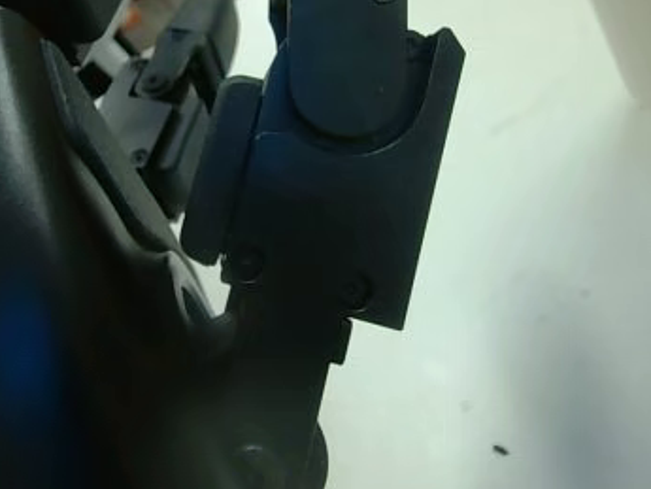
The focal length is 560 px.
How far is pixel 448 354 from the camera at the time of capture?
20.6cm

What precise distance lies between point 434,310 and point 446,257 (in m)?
0.023

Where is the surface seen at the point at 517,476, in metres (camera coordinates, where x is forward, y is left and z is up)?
(0.172, -0.049, -0.060)

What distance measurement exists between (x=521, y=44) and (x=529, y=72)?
0.025 metres

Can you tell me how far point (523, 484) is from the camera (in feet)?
0.558

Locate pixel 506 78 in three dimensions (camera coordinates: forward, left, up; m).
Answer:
(0.271, -0.083, 0.077)

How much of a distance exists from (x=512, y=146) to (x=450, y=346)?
0.090m

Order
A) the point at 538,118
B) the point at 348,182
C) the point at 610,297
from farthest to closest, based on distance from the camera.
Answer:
the point at 538,118, the point at 610,297, the point at 348,182

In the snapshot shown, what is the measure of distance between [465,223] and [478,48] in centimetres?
11.6

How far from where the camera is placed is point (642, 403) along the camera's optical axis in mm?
166

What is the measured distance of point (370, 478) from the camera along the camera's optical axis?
19.5 cm

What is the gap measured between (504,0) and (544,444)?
23.2 centimetres

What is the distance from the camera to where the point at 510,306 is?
0.203 m

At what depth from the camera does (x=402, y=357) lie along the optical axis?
21.5 centimetres

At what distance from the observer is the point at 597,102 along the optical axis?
0.231 metres

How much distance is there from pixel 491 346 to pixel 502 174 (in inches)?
2.91

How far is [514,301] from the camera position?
20.3 centimetres

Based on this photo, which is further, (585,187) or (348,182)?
(585,187)

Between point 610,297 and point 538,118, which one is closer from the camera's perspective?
point 610,297

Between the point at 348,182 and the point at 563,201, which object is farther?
the point at 563,201

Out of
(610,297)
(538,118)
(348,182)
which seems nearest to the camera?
(348,182)

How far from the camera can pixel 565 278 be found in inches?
7.79

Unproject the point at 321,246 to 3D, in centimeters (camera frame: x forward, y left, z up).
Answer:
(7.3, 0.1, 0.0)
